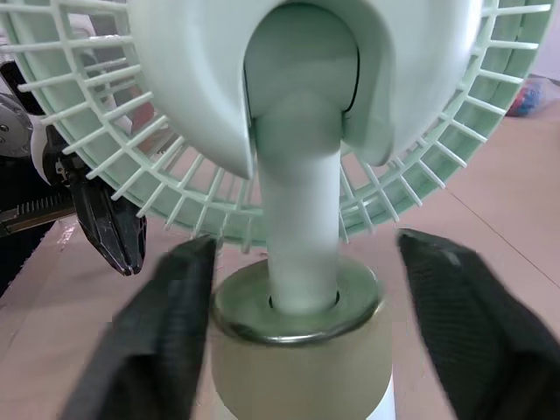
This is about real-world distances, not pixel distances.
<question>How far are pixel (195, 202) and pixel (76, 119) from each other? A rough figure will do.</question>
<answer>4 cm</answer>
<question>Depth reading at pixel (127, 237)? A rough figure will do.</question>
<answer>17 cm</answer>
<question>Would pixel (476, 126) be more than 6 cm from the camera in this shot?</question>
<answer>yes</answer>
